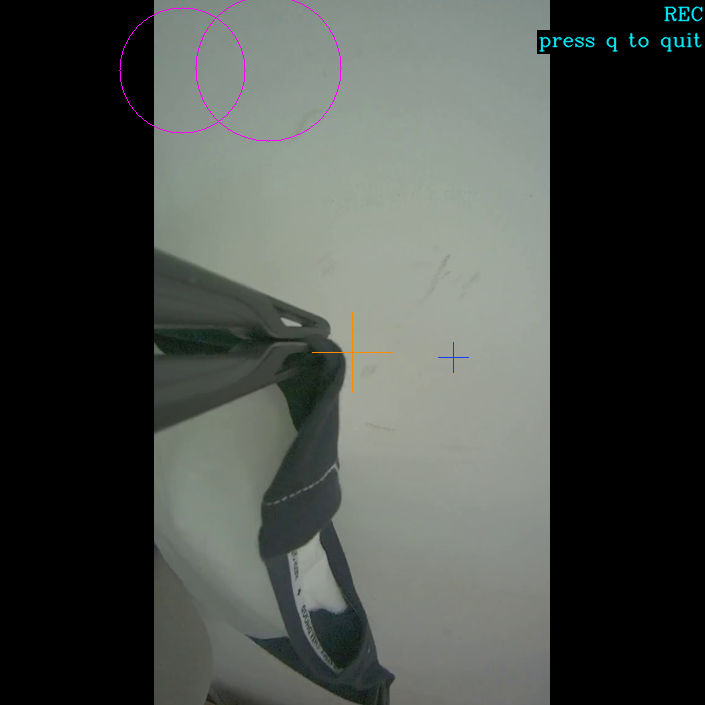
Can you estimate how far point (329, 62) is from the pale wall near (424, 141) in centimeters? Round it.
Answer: 8 cm
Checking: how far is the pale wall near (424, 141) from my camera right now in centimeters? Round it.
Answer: 19 cm
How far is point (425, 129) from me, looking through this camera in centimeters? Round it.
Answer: 19 cm
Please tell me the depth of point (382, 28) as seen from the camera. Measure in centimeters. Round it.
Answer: 18 cm
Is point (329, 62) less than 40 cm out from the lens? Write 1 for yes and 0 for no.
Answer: 1
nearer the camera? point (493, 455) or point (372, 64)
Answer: point (372, 64)
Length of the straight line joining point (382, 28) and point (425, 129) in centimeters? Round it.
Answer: 7 cm
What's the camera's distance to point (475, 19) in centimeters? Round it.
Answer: 16 cm
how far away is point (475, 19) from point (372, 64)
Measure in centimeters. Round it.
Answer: 7 cm
